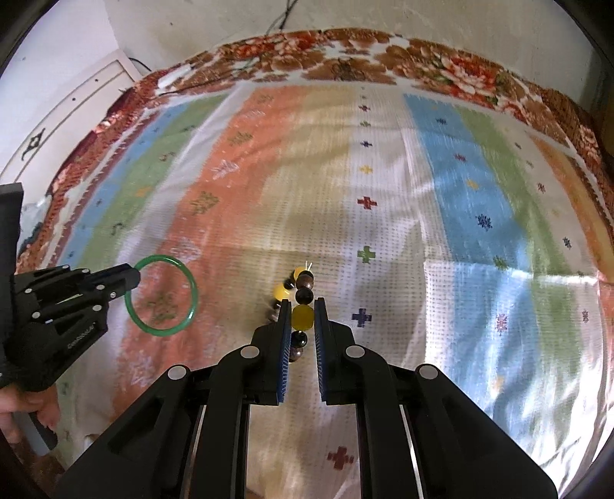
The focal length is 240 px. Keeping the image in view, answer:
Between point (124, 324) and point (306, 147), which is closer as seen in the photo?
point (124, 324)

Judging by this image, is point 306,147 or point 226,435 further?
point 306,147

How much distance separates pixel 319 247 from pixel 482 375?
192 mm

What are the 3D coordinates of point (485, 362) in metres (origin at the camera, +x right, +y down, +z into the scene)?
(0.154, 0.096, 0.142)

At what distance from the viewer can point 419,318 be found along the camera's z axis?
0.556 ft

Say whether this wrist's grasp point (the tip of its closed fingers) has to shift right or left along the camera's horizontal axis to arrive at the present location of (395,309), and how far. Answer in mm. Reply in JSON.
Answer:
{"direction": "right", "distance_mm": 71}

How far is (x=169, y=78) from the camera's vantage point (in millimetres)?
589

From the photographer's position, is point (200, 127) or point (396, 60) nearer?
point (200, 127)

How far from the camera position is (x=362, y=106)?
1.147ft

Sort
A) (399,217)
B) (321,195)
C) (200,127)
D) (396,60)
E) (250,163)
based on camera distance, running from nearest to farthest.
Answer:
1. (399,217)
2. (321,195)
3. (250,163)
4. (200,127)
5. (396,60)

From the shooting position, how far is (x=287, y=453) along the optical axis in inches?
5.08

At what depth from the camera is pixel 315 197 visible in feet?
0.811

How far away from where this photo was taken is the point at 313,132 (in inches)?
12.37

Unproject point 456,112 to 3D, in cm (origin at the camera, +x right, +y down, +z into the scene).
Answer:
(30.5, -28.2, 34.3)

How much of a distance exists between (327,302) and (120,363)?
0.226 m

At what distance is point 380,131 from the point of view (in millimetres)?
305

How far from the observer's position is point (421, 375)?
6.2cm

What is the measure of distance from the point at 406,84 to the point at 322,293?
1.716ft

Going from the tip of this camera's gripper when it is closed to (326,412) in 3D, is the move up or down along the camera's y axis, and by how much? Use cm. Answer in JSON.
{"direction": "down", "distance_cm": 8.3}

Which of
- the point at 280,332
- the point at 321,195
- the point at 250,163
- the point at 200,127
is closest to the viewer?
the point at 280,332

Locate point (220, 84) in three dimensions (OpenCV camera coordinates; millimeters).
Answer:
(-237, -459, 498)

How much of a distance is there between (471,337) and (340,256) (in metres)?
0.139

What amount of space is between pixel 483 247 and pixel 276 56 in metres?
0.718

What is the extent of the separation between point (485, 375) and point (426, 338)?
0.073 metres

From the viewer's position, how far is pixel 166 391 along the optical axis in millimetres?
53

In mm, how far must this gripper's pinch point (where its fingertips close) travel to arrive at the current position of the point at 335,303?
64

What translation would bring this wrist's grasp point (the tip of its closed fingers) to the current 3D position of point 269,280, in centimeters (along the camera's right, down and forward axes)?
(-3.3, -1.1, 7.6)
